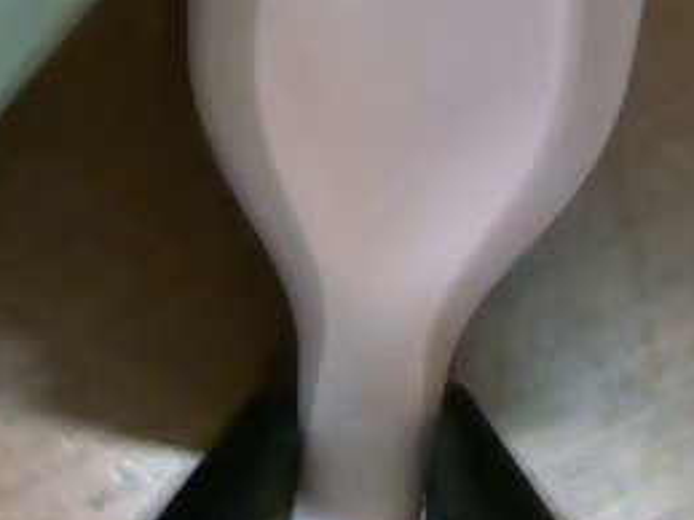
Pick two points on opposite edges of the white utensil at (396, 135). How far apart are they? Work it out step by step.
Actual span ≈ 3.9 cm
Edge pixels: (210, 135), (606, 135)
Span in pixels = 606 − 210 = 396 px
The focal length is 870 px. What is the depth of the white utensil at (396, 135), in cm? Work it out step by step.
Depth = focal length × actual span ÷ span in pixels = 870 × 3.9 ÷ 396 = 8.6 cm
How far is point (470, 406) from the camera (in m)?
0.09
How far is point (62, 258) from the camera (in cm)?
9.0
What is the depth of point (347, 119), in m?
0.08
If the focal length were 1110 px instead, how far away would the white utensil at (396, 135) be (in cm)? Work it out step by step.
Depth = focal length × actual span ÷ span in pixels = 1110 × 3.9 ÷ 396 = 10.9 cm
